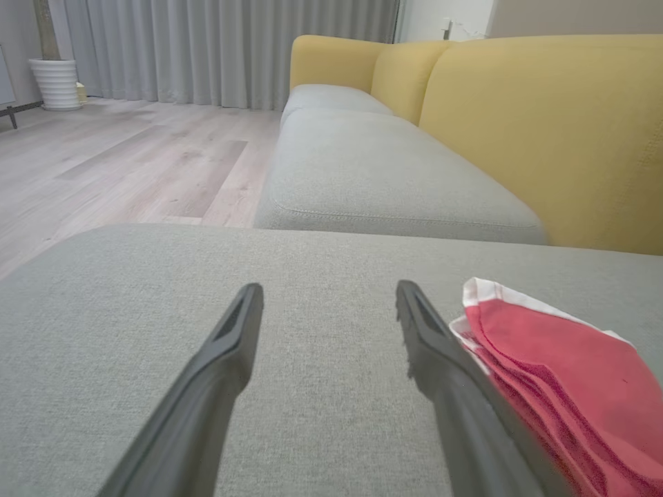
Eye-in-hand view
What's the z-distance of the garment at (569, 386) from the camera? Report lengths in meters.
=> It's about 0.200 meters away.
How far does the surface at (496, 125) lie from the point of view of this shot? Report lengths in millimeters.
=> Estimated at 933 millimeters.
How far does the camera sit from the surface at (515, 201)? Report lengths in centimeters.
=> The camera is 70.8 centimeters from the surface at (515, 201).
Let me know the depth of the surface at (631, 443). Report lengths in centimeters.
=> 18.9 centimeters.
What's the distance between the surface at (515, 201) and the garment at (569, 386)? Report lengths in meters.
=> Around 0.590 meters, point to point.
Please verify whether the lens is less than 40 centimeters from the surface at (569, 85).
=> Nope.
